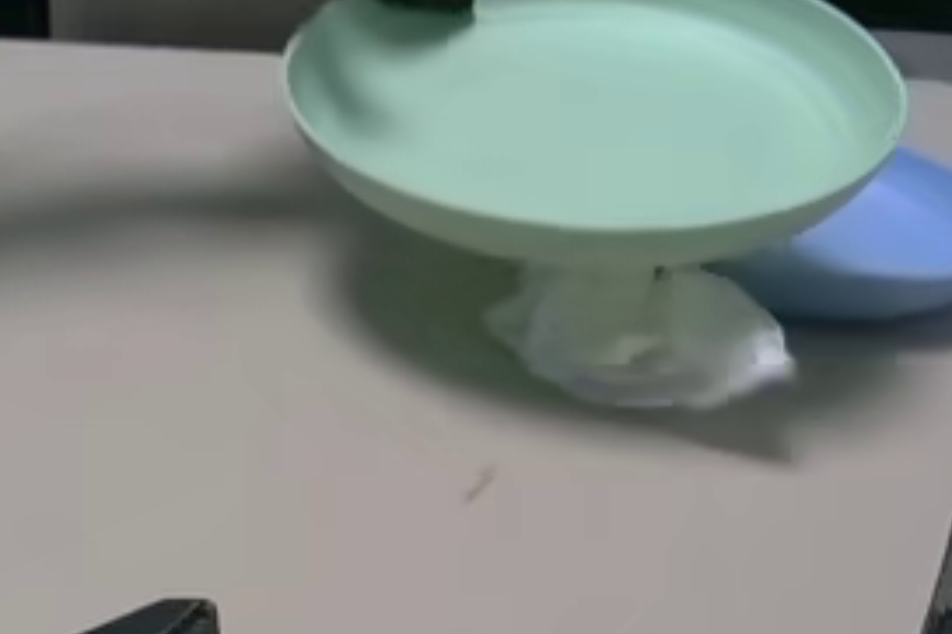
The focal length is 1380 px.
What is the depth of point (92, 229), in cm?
45.1
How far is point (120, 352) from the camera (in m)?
0.38
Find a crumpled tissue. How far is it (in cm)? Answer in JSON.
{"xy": [638, 334], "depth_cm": 40.5}
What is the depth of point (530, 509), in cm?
34.1
